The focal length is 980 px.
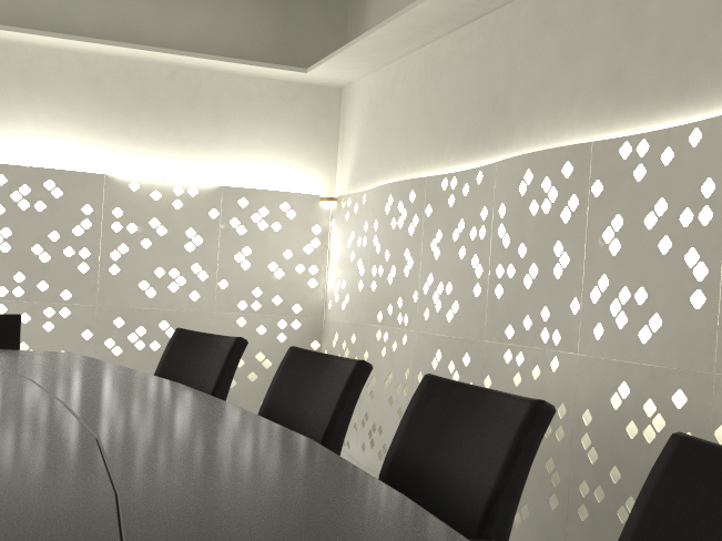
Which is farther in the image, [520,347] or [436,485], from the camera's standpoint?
[520,347]

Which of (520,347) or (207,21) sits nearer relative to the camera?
(520,347)

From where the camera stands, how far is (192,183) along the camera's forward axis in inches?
197

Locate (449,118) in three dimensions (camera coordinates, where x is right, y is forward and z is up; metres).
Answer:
(0.37, 4.15, 0.64)

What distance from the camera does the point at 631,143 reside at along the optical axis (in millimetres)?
2888

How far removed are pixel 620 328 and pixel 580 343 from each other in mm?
220

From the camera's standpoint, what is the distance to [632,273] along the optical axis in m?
2.80

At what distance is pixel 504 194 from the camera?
3.51m

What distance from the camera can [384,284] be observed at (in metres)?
4.52

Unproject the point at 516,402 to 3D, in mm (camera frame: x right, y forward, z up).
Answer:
(246, 1561, -210)

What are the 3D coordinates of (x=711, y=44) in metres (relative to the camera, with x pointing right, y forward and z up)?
(0.93, 2.68, 0.60)

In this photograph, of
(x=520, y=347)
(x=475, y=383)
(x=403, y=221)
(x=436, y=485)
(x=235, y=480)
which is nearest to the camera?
(x=235, y=480)

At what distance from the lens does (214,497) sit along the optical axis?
111 cm

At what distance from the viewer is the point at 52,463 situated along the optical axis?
1.24 meters

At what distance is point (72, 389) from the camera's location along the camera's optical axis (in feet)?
6.77

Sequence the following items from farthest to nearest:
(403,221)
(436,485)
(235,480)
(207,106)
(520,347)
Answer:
(207,106) → (403,221) → (520,347) → (436,485) → (235,480)

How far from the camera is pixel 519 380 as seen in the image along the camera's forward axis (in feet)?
11.4

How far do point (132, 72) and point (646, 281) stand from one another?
3.18 m

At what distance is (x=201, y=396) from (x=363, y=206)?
2.84m

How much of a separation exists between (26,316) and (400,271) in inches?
75.4

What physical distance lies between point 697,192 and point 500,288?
1.14 meters

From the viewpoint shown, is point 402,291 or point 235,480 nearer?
point 235,480

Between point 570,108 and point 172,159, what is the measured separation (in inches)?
96.7
